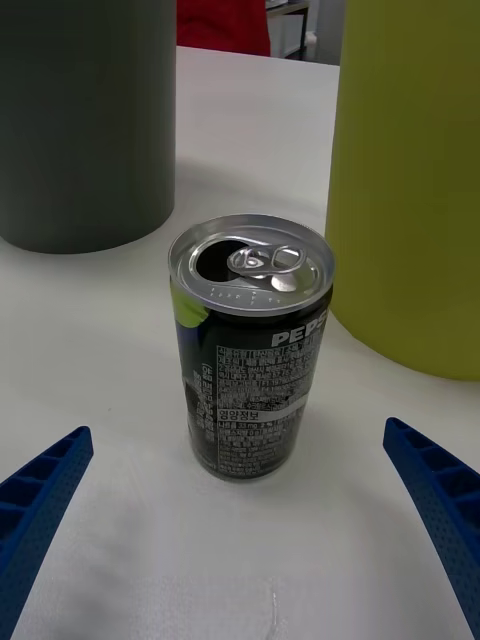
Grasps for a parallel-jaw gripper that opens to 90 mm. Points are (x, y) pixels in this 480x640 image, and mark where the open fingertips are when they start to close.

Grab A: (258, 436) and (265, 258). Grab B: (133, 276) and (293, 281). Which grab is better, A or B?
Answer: A

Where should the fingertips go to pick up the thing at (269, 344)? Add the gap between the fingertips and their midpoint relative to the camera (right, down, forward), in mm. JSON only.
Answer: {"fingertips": [[142, 318], [351, 332]], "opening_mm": 74, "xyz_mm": [4, 1, 140]}

